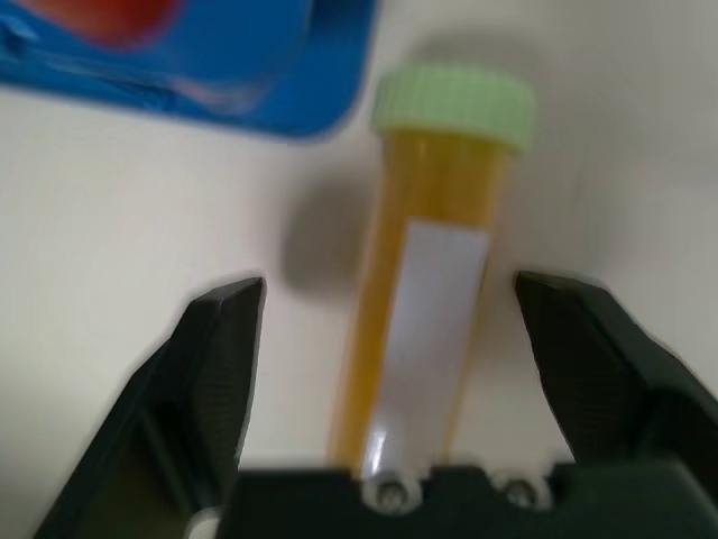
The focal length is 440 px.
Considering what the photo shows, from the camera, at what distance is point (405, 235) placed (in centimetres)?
9.1

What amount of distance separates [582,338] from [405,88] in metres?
0.056

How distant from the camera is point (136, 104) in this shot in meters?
0.121

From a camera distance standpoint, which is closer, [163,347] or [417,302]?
[163,347]

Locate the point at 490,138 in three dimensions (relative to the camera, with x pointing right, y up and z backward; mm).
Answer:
(26, 25, -85)

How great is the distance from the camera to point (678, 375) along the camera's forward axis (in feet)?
0.209

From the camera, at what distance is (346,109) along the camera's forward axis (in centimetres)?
11.3

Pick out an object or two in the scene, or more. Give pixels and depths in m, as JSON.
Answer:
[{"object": "tube", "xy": [432, 303], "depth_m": 0.092}]

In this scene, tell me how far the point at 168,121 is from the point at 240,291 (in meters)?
0.065

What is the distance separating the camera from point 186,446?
0.213 ft

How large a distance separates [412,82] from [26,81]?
114 mm

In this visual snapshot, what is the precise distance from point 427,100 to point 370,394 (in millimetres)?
61

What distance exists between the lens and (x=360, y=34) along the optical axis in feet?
0.354

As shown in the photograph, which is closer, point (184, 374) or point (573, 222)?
point (184, 374)

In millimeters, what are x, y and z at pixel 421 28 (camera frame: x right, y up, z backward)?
(16, 59, -108)

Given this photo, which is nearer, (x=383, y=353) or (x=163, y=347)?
(x=163, y=347)

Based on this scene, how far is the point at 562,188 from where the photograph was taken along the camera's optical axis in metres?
0.106

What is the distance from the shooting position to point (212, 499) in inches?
2.73
